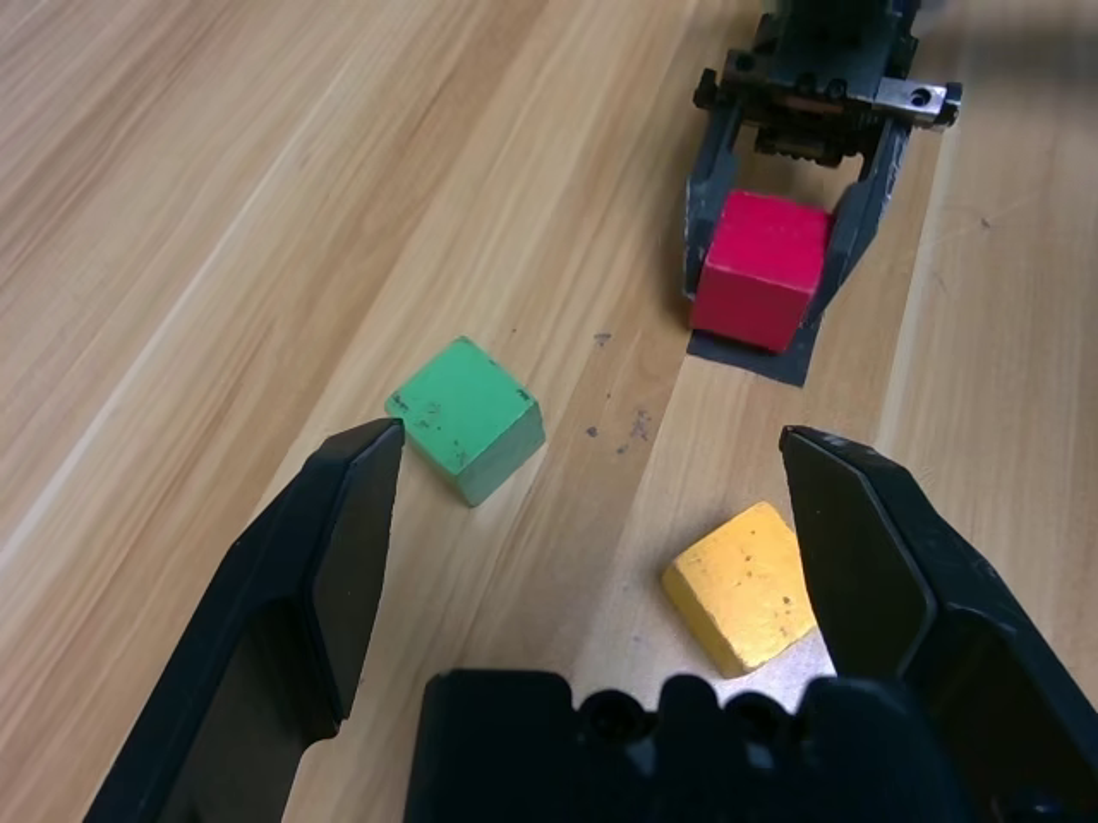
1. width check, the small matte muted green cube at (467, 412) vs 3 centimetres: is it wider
yes
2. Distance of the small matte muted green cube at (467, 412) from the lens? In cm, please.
Depth: 23.4 centimetres.
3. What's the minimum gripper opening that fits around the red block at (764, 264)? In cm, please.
Around 4.0 centimetres, I'd say.
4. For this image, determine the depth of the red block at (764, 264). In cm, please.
It's roughly 24.3 centimetres from the lens.
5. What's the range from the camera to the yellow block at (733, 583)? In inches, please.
About 8.2 inches from the camera.
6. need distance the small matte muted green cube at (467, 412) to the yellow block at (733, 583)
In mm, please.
Roughly 104 millimetres.
